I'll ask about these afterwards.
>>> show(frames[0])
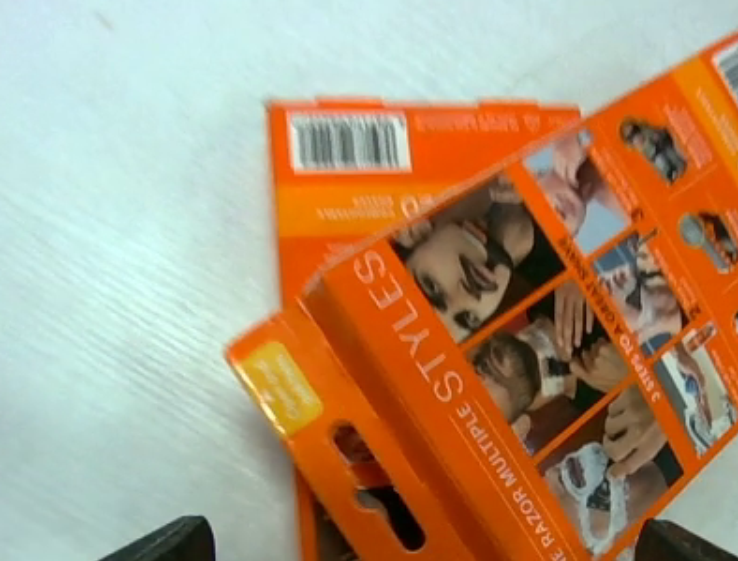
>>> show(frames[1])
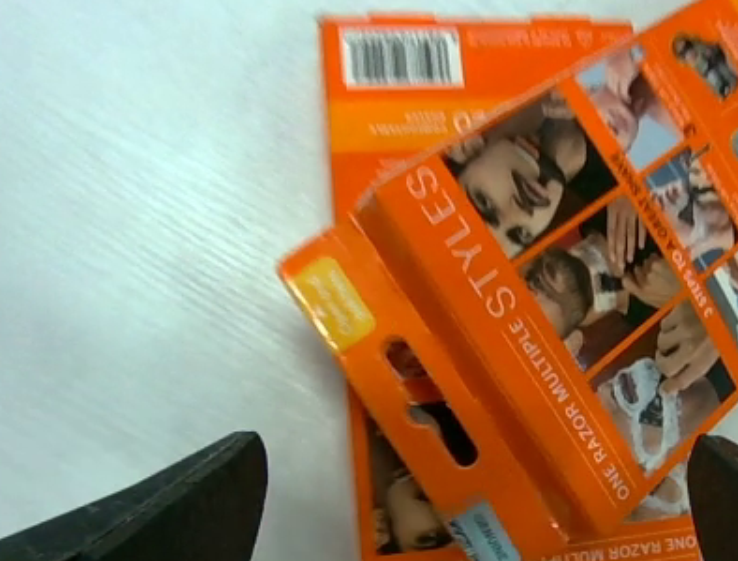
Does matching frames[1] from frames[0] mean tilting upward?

no

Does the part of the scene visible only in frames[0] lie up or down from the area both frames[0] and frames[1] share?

up

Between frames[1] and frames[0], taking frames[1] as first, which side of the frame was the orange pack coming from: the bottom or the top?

the top

